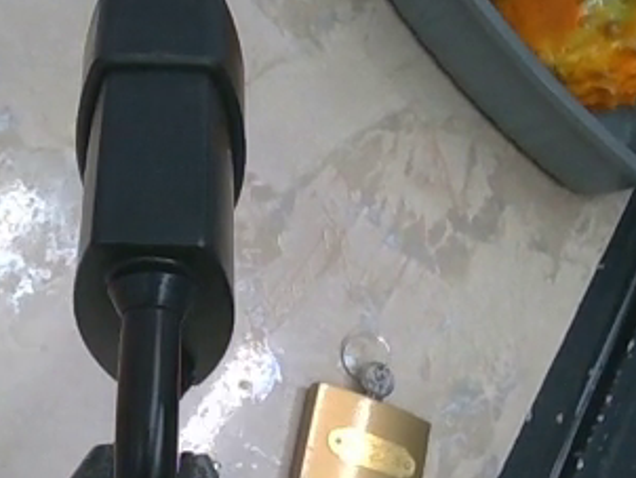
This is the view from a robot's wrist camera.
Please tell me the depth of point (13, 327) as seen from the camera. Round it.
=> 0.33 m, roughly.
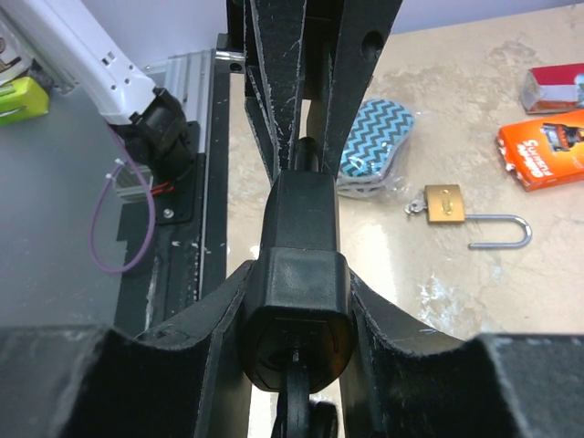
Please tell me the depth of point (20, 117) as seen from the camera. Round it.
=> 0.68 m, roughly.
